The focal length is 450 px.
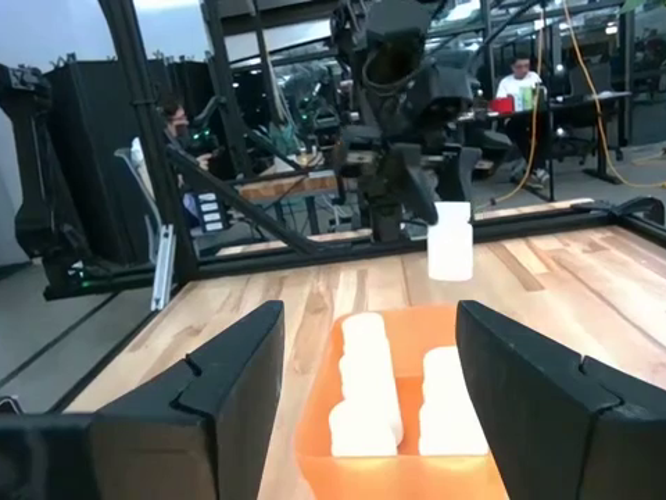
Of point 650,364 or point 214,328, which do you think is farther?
point 214,328

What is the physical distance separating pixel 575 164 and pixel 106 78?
4183 millimetres

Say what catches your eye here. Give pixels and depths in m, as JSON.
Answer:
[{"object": "seated person", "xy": [519, 77], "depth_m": 3.609}]

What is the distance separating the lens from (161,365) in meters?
0.524

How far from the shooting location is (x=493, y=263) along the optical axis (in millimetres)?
656

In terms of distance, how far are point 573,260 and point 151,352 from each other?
56.9 centimetres

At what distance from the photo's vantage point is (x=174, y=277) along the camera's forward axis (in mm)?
799

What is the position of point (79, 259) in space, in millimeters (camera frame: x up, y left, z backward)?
(-17, 480, -855)

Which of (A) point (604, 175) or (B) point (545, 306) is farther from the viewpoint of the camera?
(A) point (604, 175)

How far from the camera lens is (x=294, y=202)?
1758mm

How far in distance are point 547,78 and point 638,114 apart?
1.040 meters

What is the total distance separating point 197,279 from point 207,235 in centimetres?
10.9

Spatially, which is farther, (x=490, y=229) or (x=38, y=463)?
(x=490, y=229)

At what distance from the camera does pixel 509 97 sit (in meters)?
3.539

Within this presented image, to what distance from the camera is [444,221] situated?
1.332 ft

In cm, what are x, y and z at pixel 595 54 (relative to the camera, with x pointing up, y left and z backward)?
(160.9, -217.0, -367.0)

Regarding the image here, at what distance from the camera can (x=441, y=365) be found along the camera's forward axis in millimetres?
327

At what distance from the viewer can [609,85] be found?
3.742 metres
